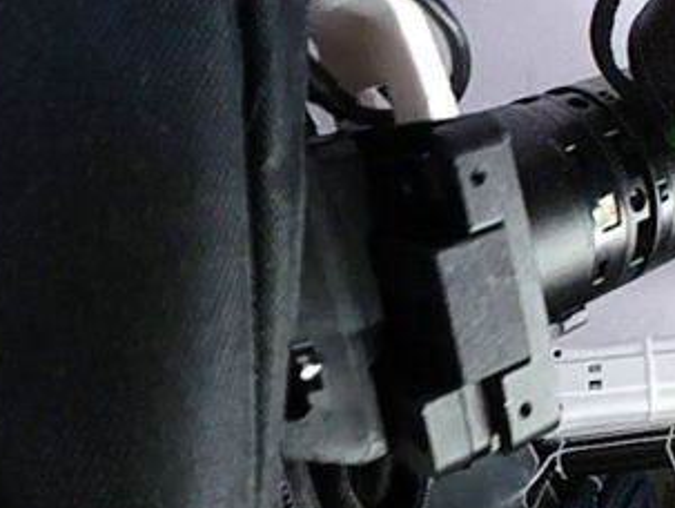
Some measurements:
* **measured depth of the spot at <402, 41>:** 15.2 centimetres
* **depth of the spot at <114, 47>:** 7.3 centimetres
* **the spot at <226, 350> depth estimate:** 7.2 centimetres
